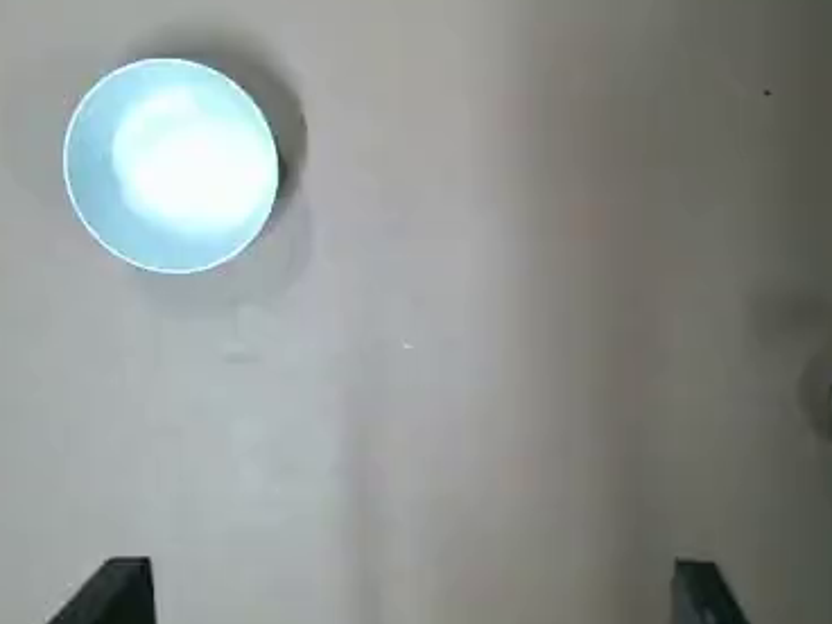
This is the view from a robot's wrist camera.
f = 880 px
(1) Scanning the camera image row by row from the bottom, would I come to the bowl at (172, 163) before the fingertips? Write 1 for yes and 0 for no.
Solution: 0
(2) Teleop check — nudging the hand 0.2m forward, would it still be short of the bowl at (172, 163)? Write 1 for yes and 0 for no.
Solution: 1
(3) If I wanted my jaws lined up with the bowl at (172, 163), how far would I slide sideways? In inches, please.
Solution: left 6.8in
